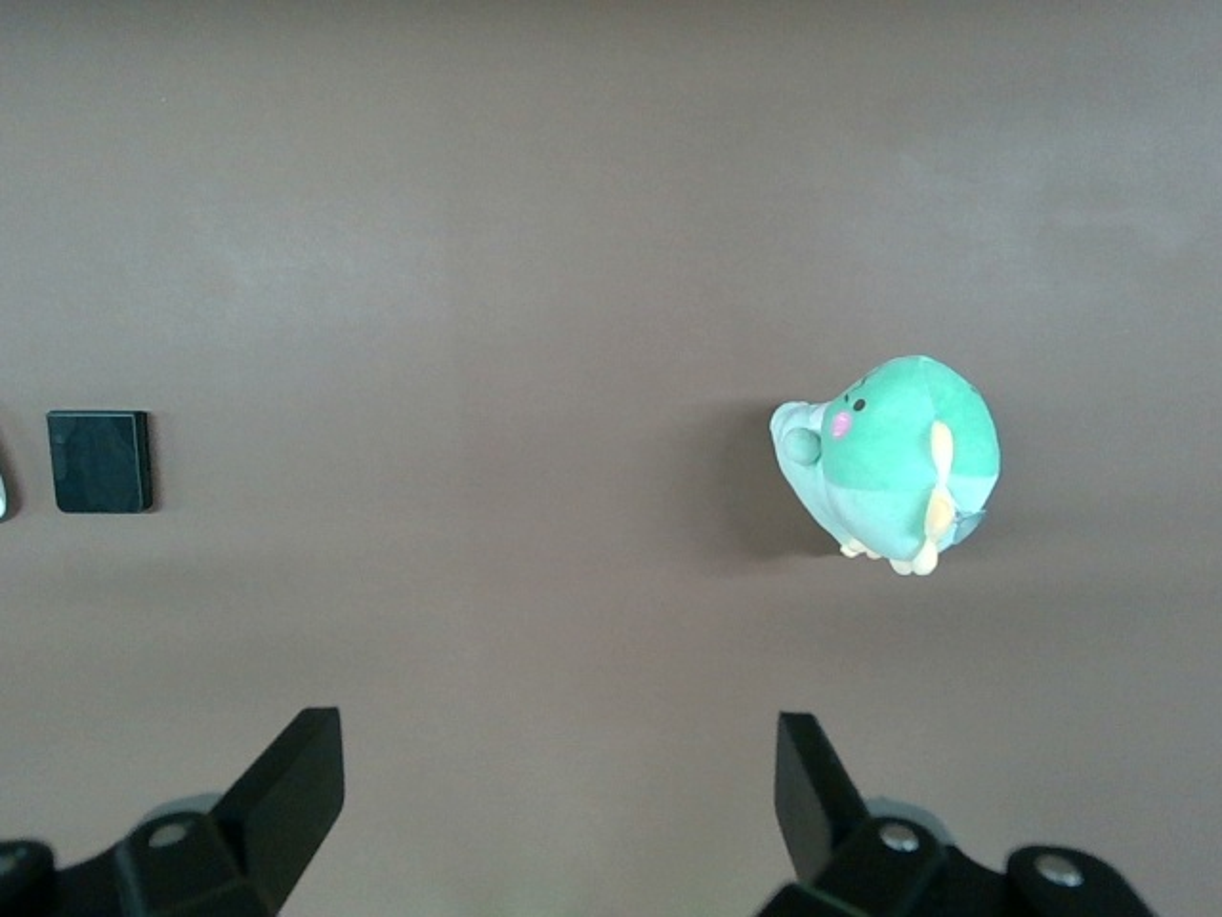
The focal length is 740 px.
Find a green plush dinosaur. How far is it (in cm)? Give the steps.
Pixel: (892, 463)
Edges: (860, 381), (936, 565)
Size in the image = sqrt((936 - 860)^2 + (565 - 381)^2) = 199 px
Physical size: about 12.0 cm
Distance from the camera = focal length * physical size / size in the image = 740 * 12.0 / 199 = 44.6 cm
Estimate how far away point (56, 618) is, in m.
0.636
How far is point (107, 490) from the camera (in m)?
0.604
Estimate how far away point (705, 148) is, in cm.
57.2
